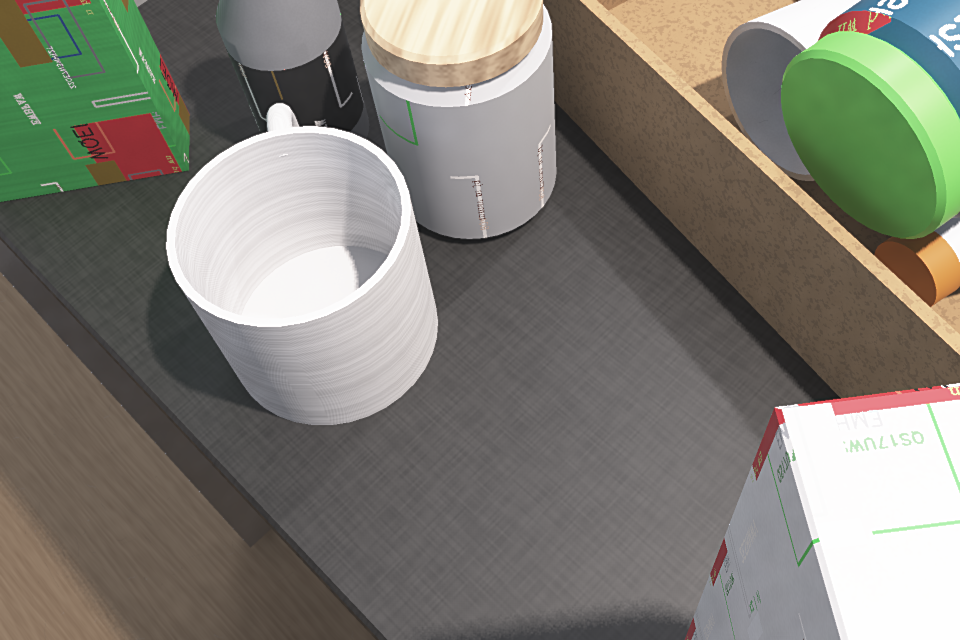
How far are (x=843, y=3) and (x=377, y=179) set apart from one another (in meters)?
0.196

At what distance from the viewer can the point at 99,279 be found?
1.437ft

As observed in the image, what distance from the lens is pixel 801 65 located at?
1.080ft

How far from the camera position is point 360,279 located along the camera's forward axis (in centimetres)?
42.1

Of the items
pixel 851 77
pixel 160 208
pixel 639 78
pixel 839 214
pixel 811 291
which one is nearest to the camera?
pixel 851 77

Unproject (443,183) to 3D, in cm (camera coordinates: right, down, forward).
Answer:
(-1.5, -5.5, 39.4)

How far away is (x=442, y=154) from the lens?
0.378 m

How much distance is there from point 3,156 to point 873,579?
421 millimetres

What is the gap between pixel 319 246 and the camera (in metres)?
0.430

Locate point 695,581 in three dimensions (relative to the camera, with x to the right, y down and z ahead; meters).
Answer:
(0.076, 0.092, 0.347)

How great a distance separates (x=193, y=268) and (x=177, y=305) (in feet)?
0.226

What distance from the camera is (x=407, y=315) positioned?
1.190 ft

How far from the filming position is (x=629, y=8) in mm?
492

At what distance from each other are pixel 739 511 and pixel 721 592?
0.037 meters

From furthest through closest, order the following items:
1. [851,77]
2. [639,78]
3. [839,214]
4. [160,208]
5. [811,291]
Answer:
[160,208] → [839,214] → [639,78] → [811,291] → [851,77]

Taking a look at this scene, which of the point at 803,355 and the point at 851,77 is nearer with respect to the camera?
the point at 851,77

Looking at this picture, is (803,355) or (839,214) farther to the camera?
(839,214)

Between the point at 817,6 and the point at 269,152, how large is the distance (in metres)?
0.222

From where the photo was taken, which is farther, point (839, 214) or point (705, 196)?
point (839, 214)

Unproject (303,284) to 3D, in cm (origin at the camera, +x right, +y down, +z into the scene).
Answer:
(-7.6, -1.5, 42.2)

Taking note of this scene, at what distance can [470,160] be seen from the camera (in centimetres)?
38.0

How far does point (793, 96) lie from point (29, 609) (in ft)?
3.536

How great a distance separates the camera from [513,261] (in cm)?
42.4
